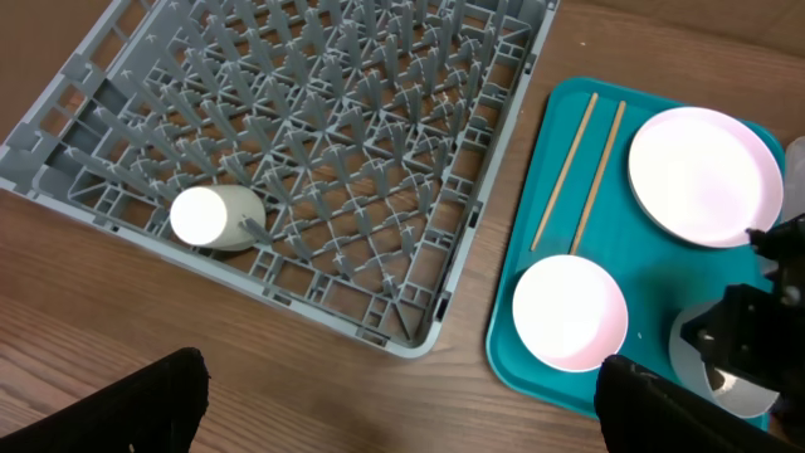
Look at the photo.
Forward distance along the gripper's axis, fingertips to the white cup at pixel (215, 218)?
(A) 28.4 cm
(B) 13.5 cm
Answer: (A)
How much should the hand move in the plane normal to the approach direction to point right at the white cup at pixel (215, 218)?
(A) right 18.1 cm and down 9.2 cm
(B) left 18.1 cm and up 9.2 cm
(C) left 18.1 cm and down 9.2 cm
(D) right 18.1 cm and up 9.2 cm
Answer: (C)
